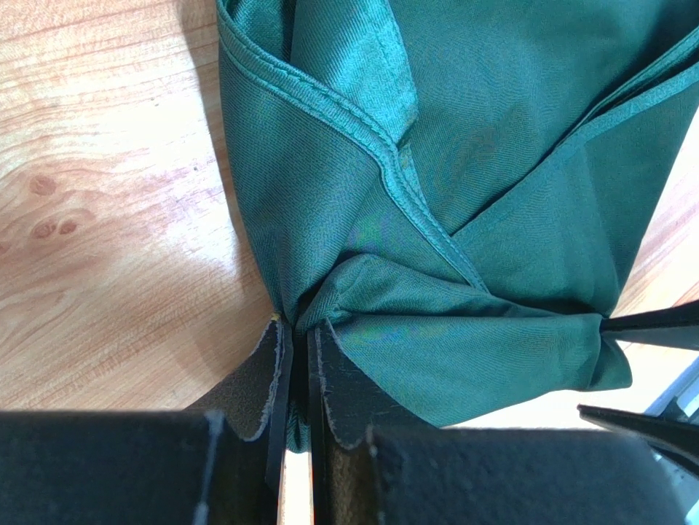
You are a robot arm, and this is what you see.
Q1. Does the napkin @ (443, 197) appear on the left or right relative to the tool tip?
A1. Right

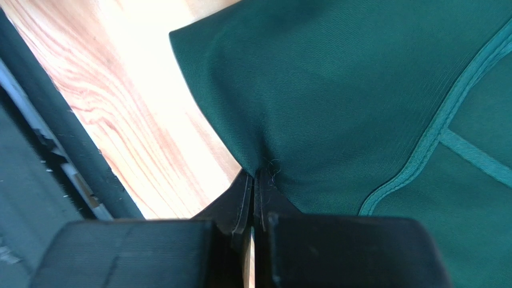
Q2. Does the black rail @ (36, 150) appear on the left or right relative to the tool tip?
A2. Left

